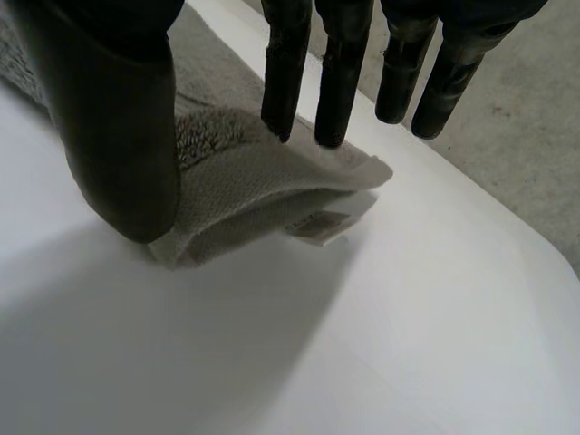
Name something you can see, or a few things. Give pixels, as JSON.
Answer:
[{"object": "small label", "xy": [316, 227]}]

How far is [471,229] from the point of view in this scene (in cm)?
41.1

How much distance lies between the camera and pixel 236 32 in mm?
510

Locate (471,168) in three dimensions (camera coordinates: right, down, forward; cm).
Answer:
(31.6, -7.9, 60.7)

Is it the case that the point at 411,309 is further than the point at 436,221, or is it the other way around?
the point at 436,221

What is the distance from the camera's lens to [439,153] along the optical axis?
2.028 ft

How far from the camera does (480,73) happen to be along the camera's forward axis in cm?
55.6

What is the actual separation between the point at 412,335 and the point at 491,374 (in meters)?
0.060

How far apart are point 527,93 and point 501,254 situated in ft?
0.966

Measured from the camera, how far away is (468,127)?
0.588 meters

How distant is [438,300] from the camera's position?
26.8 centimetres

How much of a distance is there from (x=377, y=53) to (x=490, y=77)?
0.602 ft

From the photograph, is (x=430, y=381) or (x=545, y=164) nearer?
(x=430, y=381)

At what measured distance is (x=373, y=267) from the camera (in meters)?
0.260

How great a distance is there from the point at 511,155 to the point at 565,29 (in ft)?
0.601

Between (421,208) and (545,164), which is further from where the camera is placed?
(545,164)

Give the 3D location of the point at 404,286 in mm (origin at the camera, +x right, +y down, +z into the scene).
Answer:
(86, 53, 260)

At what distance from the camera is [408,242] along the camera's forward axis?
1.018 feet
